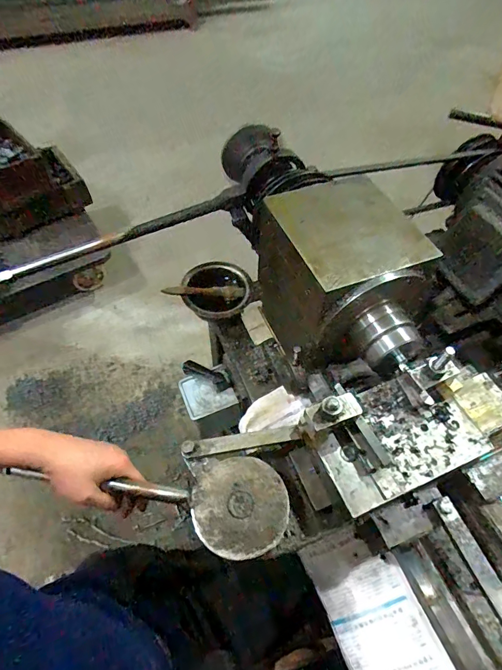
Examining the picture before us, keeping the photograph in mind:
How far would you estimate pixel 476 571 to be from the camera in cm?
39.3

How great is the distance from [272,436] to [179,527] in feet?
3.07

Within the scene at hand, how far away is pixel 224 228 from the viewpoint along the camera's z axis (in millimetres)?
1538

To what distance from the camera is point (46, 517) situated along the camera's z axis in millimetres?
1191

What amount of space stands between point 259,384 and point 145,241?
1.05 meters

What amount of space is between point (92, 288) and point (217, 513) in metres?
1.56

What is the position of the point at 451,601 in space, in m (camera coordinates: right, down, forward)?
(0.202, 0.269, 0.392)

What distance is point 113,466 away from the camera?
0.42 metres

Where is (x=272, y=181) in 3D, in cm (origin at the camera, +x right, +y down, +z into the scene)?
(3.6, -25.2, 63.8)

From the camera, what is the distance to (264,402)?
64.6 centimetres

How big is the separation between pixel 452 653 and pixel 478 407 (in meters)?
0.26

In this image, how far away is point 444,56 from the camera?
731 mm

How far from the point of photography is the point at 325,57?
58.0 centimetres

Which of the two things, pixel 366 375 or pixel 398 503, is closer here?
pixel 398 503

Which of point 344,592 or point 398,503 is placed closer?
point 398,503

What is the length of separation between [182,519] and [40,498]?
44.5cm

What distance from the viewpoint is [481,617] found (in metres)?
0.41

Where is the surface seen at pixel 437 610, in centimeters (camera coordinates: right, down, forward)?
(19.2, 28.4, 40.0)

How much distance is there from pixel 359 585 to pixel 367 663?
0.254 feet

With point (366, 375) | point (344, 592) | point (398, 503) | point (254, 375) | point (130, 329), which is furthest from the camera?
point (130, 329)

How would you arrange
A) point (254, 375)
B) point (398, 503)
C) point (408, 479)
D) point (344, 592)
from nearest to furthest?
point (408, 479)
point (398, 503)
point (344, 592)
point (254, 375)

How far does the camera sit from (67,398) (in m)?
1.47

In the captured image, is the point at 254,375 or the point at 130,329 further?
the point at 130,329
